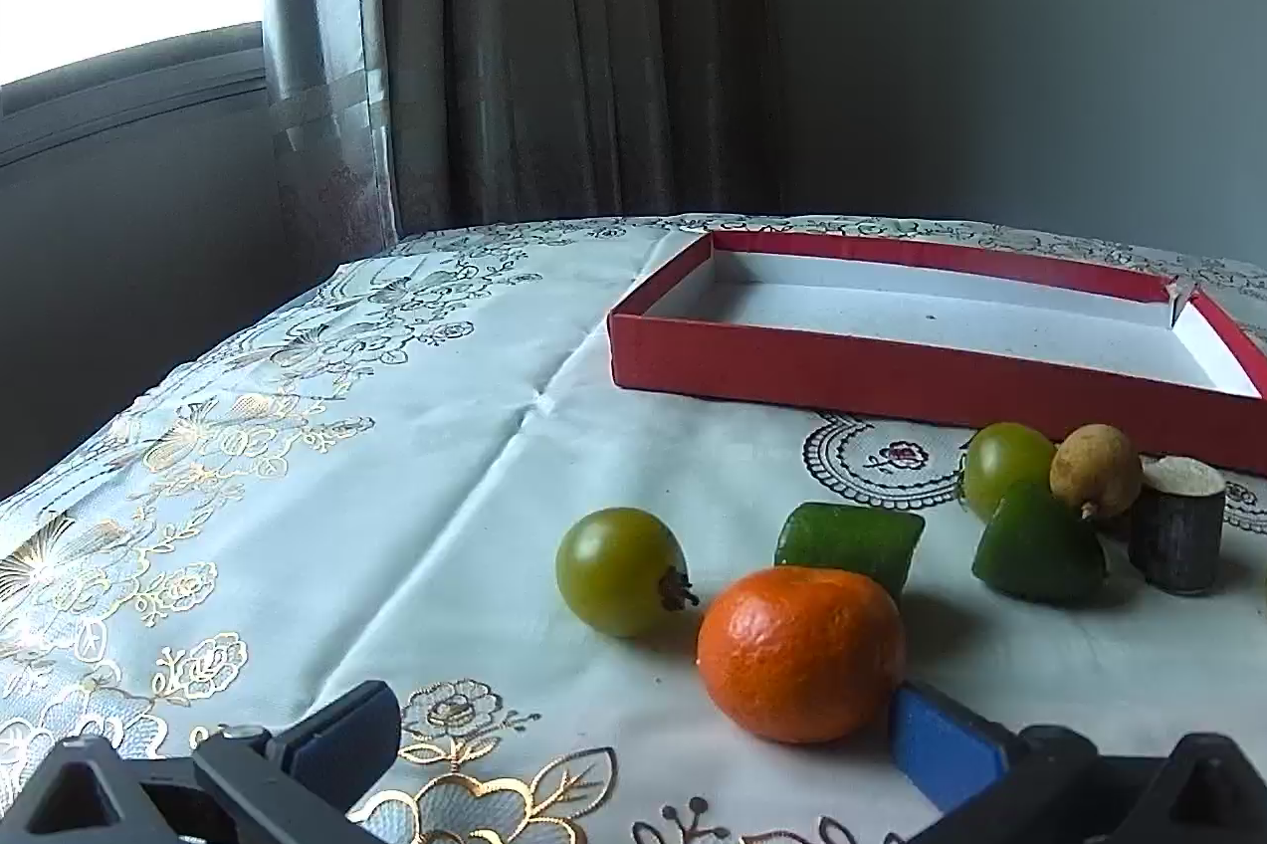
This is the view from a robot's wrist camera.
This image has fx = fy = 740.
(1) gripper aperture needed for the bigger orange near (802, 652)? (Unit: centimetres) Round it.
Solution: 4 cm
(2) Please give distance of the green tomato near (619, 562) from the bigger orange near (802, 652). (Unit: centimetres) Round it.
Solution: Looks like 6 cm.
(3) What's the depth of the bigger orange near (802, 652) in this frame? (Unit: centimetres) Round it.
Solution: Somewhere near 14 cm.
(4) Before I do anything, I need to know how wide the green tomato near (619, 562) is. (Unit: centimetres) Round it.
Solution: I'd say 3 cm.
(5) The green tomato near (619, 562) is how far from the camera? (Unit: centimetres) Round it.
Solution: 18 cm or so.
